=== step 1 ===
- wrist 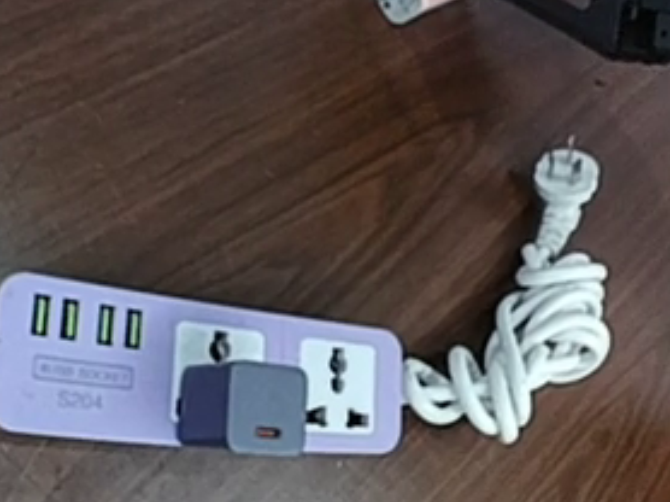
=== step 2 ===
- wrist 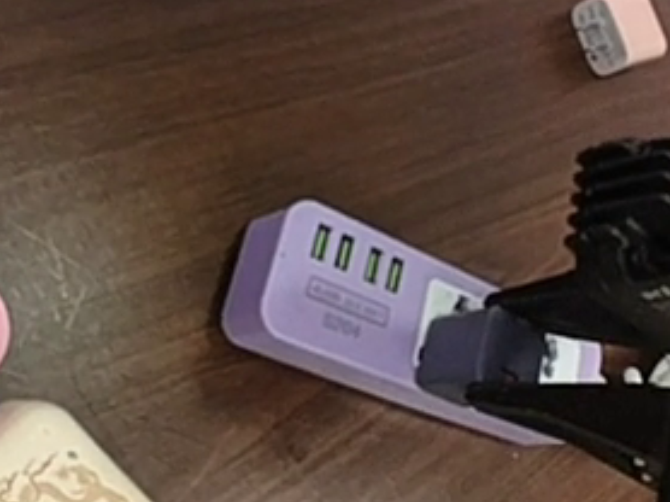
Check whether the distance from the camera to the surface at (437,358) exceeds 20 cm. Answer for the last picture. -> Yes
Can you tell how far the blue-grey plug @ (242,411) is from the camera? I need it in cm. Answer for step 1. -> 23.6
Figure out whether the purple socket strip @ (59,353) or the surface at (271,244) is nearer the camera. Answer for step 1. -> purple socket strip @ (59,353)
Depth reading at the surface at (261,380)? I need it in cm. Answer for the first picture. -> 24.1
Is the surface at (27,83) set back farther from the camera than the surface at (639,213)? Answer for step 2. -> Yes
